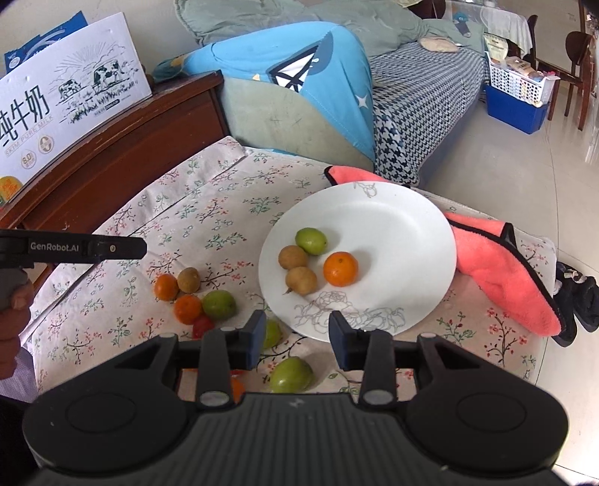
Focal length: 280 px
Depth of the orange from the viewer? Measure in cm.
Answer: I'd estimate 24.8 centimetres.
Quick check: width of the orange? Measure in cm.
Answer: The orange: about 3.2 centimetres.
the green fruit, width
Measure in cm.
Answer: Looks like 3.5 centimetres.
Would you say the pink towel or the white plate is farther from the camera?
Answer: the white plate
